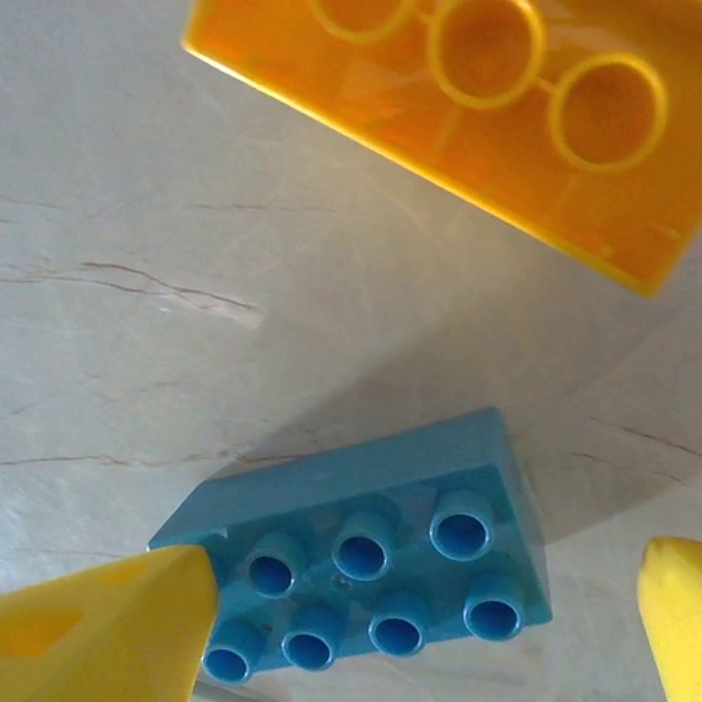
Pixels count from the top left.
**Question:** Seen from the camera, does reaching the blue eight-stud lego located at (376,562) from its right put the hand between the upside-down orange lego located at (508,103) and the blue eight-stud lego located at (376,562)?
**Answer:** yes

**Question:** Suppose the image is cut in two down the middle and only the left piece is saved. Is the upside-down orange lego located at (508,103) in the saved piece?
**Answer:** no

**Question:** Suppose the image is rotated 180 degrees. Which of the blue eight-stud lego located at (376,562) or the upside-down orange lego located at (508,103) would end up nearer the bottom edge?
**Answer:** the upside-down orange lego

